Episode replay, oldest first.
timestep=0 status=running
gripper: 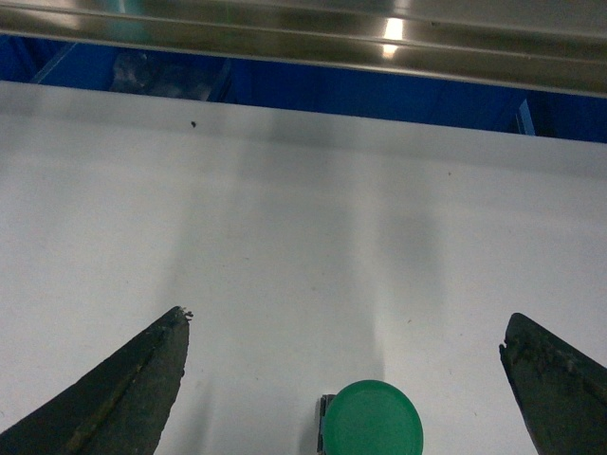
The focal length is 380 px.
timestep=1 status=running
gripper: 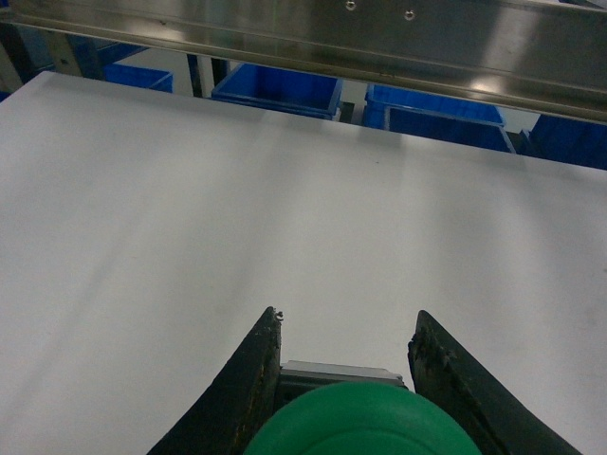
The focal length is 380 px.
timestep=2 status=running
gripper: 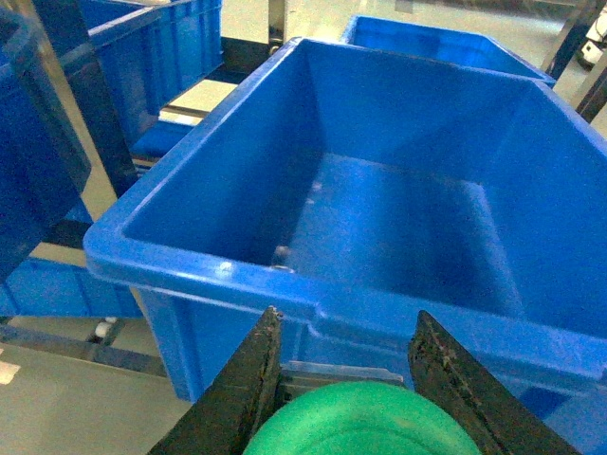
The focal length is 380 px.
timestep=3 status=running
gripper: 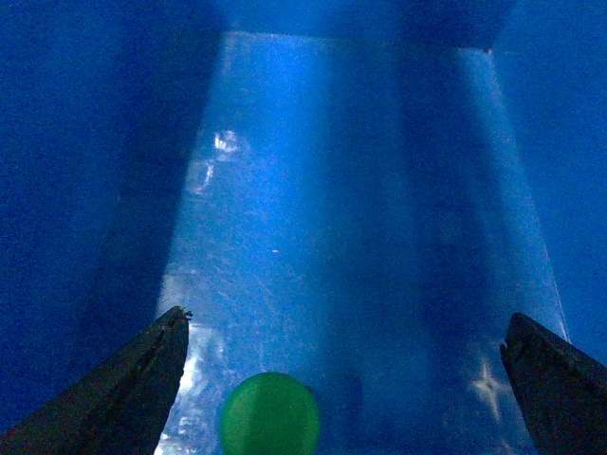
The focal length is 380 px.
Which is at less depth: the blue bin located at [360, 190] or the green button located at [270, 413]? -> I'd say the green button.
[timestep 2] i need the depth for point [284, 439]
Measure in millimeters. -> 63 millimeters.
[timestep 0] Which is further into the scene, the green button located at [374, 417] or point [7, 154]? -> I think point [7, 154].
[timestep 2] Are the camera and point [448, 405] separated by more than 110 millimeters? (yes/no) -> no
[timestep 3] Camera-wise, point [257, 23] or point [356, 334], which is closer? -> Going with point [356, 334].
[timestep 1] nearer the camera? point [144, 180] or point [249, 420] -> Looks like point [249, 420].
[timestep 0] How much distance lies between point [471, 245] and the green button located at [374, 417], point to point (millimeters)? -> Just about 163 millimeters.
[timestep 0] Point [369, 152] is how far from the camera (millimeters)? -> The depth is 299 millimeters.
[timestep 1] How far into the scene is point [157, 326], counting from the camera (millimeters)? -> 304 millimeters.
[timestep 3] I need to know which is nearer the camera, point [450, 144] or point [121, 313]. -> Point [121, 313], it seems.
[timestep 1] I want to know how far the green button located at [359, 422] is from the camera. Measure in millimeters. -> Maybe 62 millimeters.
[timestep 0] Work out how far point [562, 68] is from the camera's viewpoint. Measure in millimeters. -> Roughly 213 millimeters from the viewpoint.
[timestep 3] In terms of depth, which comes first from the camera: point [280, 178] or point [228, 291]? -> Point [228, 291].
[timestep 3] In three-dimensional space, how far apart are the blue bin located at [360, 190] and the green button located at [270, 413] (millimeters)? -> It's about 196 millimeters.
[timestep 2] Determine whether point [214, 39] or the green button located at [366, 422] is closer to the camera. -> Going with the green button located at [366, 422].
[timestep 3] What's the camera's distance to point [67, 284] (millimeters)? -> Around 222 millimeters.
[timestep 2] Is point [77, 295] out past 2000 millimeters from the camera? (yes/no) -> no
